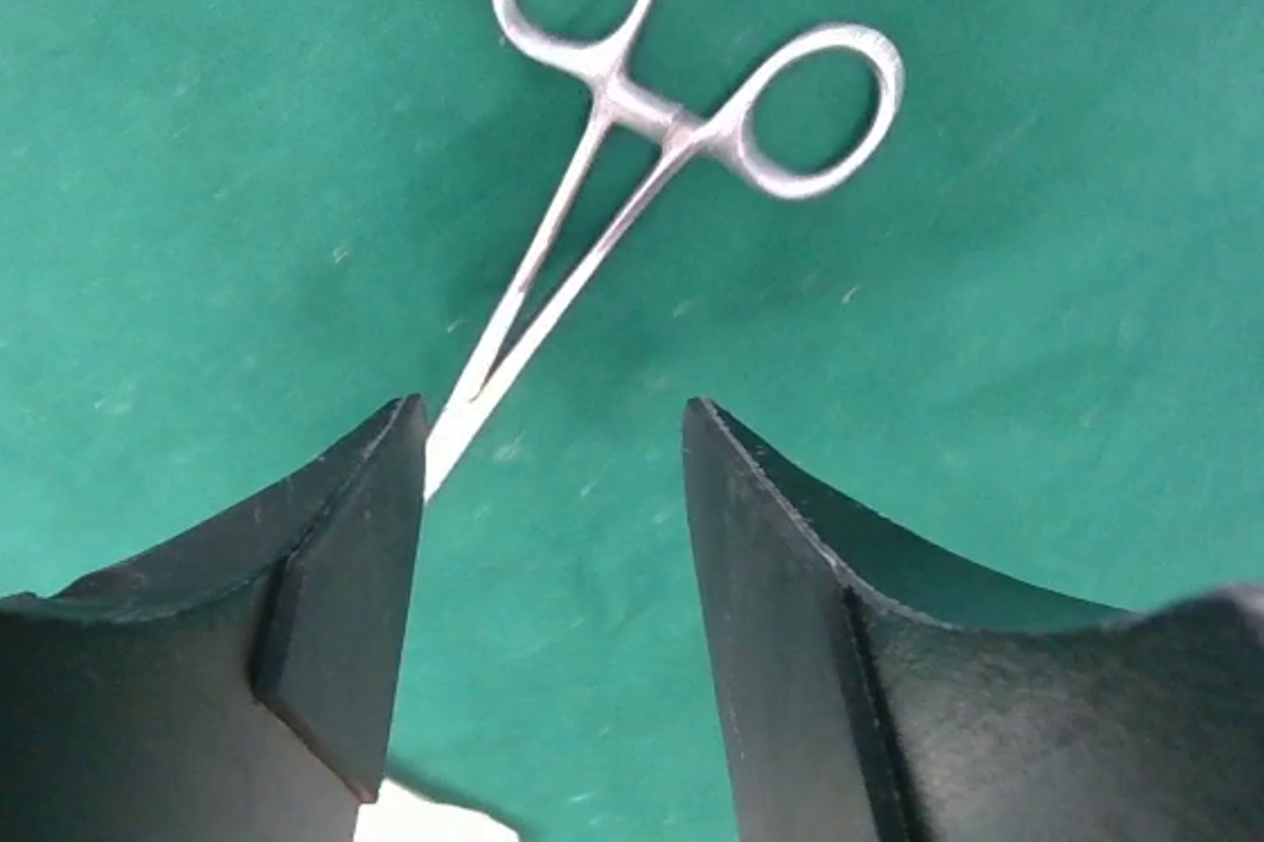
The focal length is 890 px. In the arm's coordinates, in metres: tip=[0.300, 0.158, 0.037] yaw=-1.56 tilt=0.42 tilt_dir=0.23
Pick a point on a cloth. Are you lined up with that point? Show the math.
Cloth: at (194, 156)
Going straight down, the gripper lands at: (566, 353)
Gap right in the picture ≈ -0.066 m
Gap up in the picture ≈ 0.039 m
Picture right, in the arm's axes = (cos(yaw), sin(yaw)) = (cos(-1.56), sin(-1.56)) = (0.011, -1.000)
Picture up, in the arm's axes = (-sin(yaw), cos(yaw)) = (1.000, 0.011)
Move = gap right * picture right + gap up * picture up = -0.066 * (0.011, -1.000) + 0.039 * (1.000, 0.011) = (0.038, 0.066) m
Goal = tip + move = (0.300, 0.158) + (0.038, 0.066) = (0.338, 0.224) m
Length of the move = sqrt(0.038^2 + 0.066^2) = 0.076 m
Lined up (within 0.02 m)? 0.076 >= 0.02, so no
